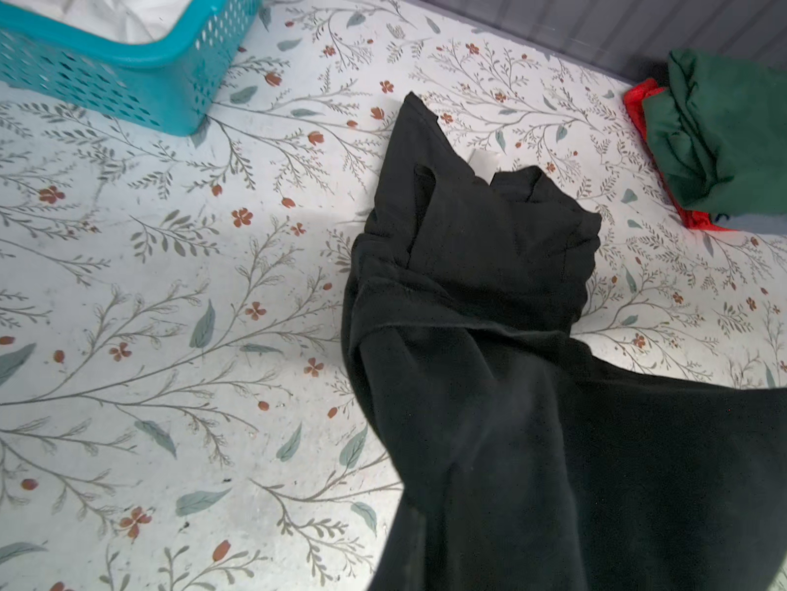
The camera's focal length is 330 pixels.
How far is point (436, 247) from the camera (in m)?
0.30
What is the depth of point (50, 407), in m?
0.21
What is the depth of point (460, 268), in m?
0.30
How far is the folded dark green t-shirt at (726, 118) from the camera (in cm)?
42.3
